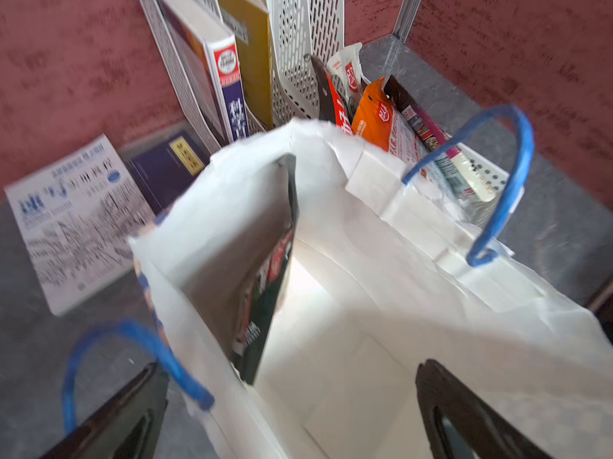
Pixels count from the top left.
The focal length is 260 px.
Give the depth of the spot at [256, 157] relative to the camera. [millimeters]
209 mm

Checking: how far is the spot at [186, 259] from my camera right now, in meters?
0.217 m

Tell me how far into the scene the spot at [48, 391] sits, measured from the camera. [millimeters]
332 mm

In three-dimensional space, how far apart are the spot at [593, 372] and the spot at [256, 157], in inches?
11.0 in

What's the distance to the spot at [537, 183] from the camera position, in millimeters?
567 mm

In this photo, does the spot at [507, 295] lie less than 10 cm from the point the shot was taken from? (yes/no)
no

